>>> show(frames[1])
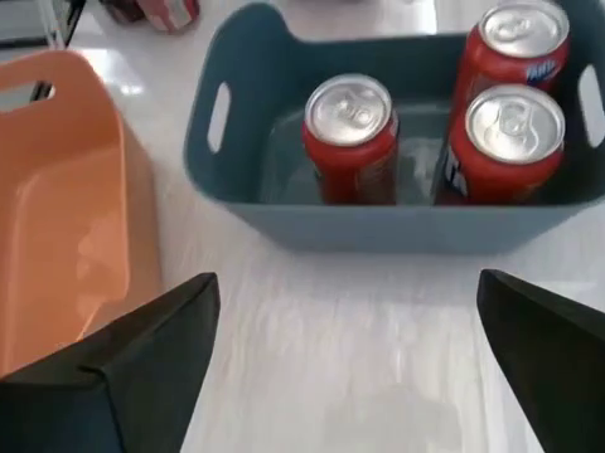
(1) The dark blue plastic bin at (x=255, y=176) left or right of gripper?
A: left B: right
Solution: A
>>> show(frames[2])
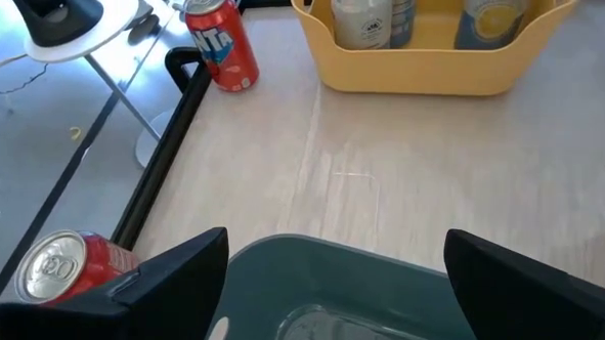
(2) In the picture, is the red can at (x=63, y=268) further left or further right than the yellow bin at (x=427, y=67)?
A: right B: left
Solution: B
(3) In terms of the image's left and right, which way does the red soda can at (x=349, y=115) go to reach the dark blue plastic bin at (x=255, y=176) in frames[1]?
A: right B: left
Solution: B
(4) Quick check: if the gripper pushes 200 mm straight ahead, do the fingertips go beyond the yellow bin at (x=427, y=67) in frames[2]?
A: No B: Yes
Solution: A
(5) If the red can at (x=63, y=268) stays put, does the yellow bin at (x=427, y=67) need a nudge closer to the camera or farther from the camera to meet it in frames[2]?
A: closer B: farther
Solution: A
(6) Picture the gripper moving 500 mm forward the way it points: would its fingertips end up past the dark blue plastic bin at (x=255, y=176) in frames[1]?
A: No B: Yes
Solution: B
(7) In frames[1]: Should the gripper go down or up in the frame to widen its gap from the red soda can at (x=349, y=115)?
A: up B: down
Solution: B
